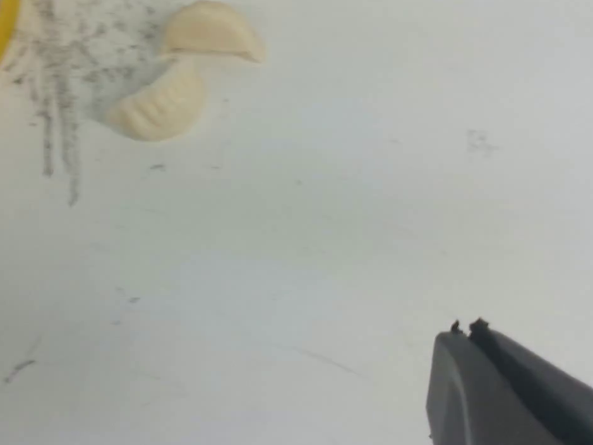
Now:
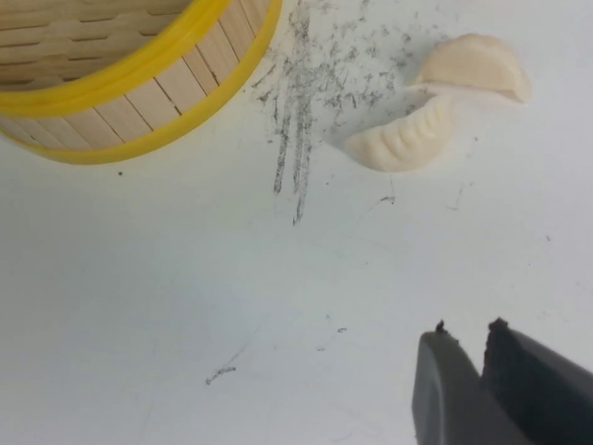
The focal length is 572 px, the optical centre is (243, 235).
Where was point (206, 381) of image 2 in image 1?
[2, 378]
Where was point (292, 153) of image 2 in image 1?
[58, 133]
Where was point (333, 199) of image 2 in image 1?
[105, 173]
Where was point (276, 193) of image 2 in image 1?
[48, 175]
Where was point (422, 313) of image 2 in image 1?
[200, 265]
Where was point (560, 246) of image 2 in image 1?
[304, 184]
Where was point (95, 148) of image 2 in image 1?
out of view
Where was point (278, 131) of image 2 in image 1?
[39, 112]
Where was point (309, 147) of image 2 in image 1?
[74, 126]
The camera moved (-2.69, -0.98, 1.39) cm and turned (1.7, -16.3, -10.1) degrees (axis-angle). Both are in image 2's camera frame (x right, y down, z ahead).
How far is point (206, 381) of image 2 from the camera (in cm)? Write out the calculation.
Same point in image 1: (2, 378)
Lens distortion: small
Corrected for the turn = (2, 378) rotated by (-1.7, 16.3, 10.1) degrees = (155, 357)
Disparity in x = 155 - 206 = -51 px
Pixels from centre = 155 - 243 = -88 px
Depth = (focal length * move right - pixels from centre * move ahead) / disparity = (572 * (-2.69) - (-88) * 1.39) / (-51) = (-1538.68 - (-122.32)) / (-51) = -1416.36 / (-51) = 27.8 cm
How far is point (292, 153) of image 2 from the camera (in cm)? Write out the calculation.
Same point in image 1: (58, 133)
Lens distortion: small
Corrected for the turn = (58, 133) rotated by (-1.7, 16.3, 10.1) degrees = (244, 139)
Disparity in x = 244 - 292 = -48 px
Pixels from centre = 244 - 243 = 1 px
Depth = (focal length * move right - pixels from centre * move ahead) / disparity = (572 * (-2.69) - 1 * 1.39) / (-48) = (-1538.68 - 1.39) / (-48) = -1540.07 / (-48) = 32.1 cm
